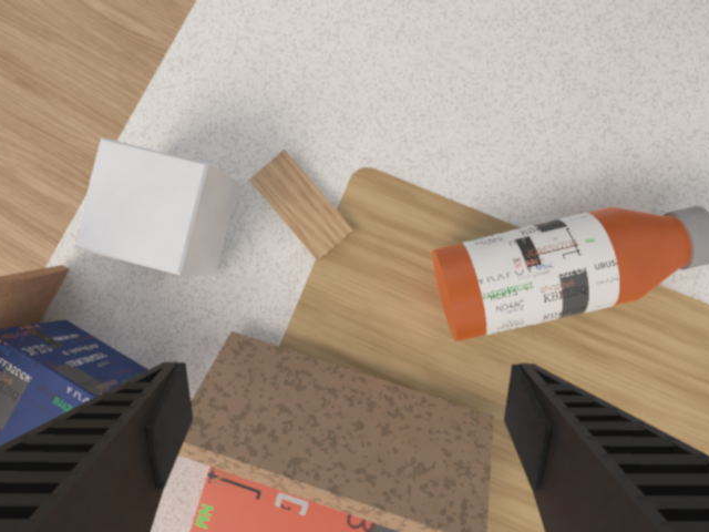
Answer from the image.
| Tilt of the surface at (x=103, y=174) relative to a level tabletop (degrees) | 0 |
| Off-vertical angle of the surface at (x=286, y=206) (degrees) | 90 |
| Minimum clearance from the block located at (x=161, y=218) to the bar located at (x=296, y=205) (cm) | 0.7 |
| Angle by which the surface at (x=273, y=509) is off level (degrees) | 0 |
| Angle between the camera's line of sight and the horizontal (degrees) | 86 |
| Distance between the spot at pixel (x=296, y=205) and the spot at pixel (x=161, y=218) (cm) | 7.7 |
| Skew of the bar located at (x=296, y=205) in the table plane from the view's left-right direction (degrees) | 50 |
